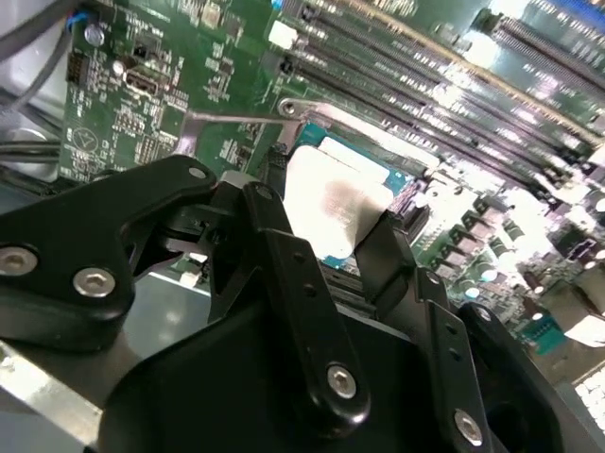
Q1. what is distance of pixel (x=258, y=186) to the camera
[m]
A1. 0.112 m.

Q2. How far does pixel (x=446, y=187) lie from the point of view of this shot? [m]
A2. 0.186 m.

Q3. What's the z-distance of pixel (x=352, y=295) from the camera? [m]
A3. 0.223 m.

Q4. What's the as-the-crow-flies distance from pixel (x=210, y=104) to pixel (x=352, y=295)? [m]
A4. 0.131 m.

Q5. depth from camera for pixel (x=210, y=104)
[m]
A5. 0.172 m.

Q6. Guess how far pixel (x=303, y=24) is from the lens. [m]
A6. 0.148 m.

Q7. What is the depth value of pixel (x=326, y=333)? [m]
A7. 0.069 m.

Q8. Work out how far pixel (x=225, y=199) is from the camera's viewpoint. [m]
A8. 0.109 m.

